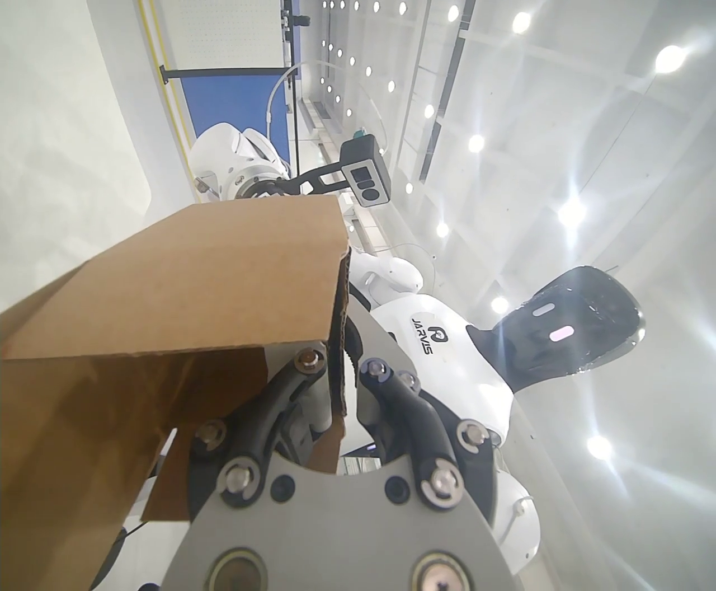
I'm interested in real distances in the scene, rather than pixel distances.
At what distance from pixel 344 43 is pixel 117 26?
658.8 centimetres

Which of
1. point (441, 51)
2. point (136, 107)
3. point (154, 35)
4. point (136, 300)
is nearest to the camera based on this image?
point (136, 300)

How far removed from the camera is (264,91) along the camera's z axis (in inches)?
97.68

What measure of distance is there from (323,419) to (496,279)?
5.358m

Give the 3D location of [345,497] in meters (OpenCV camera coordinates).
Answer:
(0.001, 0.040, 0.053)

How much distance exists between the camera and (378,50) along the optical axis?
560.8 cm

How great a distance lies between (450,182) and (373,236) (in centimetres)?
215.9

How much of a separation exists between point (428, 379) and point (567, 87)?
194.49 inches

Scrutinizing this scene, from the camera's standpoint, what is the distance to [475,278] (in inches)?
200.28

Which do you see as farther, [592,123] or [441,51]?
[441,51]

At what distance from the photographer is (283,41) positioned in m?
2.224

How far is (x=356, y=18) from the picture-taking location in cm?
570.9

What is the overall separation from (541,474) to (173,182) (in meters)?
6.967

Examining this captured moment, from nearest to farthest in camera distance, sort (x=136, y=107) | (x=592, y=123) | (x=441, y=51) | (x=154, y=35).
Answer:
1. (x=136, y=107)
2. (x=154, y=35)
3. (x=592, y=123)
4. (x=441, y=51)

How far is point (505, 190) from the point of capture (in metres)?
4.336

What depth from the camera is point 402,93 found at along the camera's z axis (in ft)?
17.911

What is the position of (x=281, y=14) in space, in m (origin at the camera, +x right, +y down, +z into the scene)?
(-0.511, -2.411, 2.090)

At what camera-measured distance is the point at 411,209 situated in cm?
631.0

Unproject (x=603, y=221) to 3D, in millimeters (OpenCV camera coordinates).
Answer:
(3523, -1063, 3385)

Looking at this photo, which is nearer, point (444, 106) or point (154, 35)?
point (154, 35)

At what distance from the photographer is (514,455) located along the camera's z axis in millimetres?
4797

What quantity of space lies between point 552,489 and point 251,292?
21.677 ft

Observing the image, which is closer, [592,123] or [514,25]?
[592,123]
